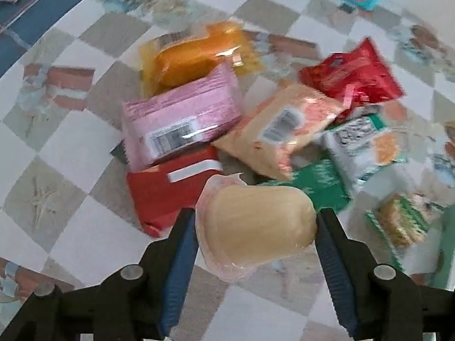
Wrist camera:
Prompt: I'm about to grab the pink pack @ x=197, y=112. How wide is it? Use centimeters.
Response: 4.4

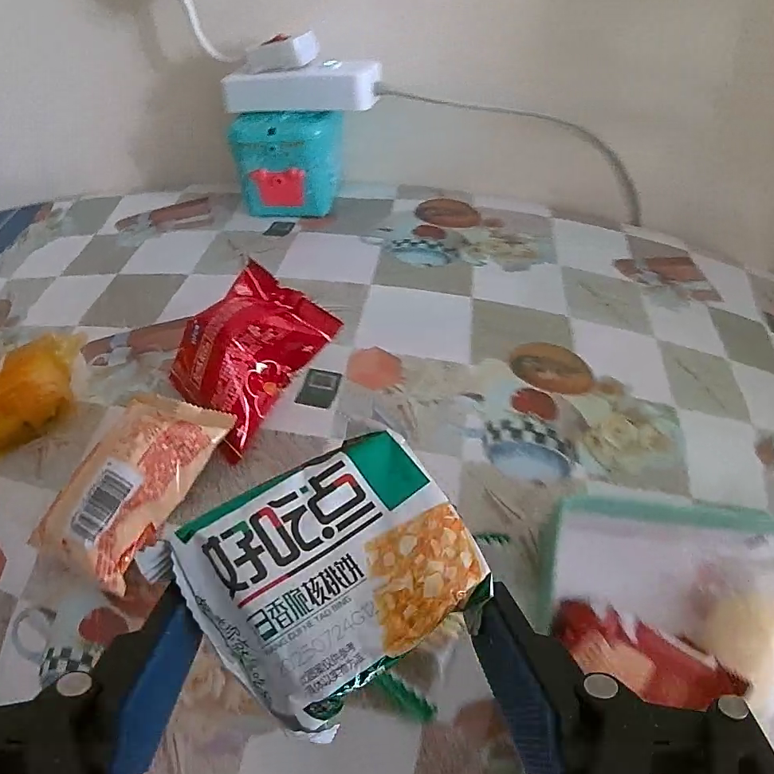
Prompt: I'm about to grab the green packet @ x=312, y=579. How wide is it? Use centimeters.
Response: 6.0

